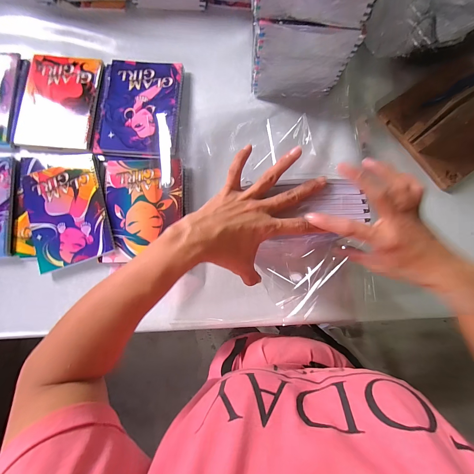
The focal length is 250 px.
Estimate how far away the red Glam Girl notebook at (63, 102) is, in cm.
50.8
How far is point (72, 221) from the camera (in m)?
0.47
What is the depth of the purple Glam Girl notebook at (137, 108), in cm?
50.1
